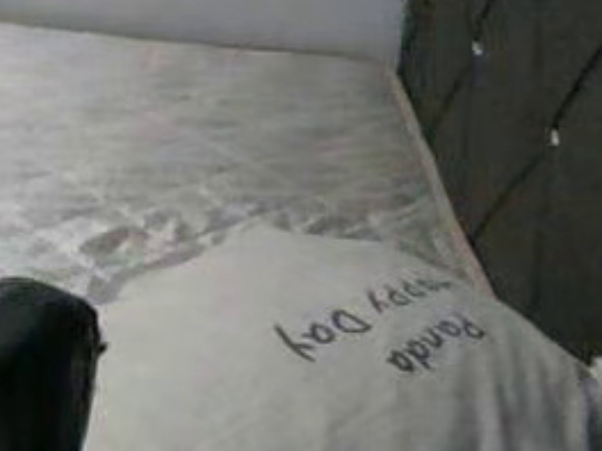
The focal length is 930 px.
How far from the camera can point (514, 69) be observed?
2.691 ft

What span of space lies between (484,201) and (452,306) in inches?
13.40

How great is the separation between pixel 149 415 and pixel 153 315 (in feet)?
0.311

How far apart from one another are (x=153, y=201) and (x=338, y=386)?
0.513 metres

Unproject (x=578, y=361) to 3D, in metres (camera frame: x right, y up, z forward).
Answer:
(0.174, -0.085, 0.574)

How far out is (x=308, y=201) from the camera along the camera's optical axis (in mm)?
956

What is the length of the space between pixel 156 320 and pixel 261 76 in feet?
2.636

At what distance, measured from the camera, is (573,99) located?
0.680 metres

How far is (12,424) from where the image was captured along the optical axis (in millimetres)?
76

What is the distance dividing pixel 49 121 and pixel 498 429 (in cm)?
73.2

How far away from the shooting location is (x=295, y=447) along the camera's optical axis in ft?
1.327

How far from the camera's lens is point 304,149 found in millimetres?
1067

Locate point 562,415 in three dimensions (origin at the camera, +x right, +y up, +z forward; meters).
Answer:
(0.146, -0.107, 0.511)

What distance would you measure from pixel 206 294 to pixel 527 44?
41.8cm

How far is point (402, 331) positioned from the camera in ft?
1.622

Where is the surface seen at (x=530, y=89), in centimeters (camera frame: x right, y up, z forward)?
(19.2, 11.2, 77.5)

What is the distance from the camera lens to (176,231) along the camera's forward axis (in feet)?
2.867

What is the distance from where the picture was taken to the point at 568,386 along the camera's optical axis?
1.752 feet
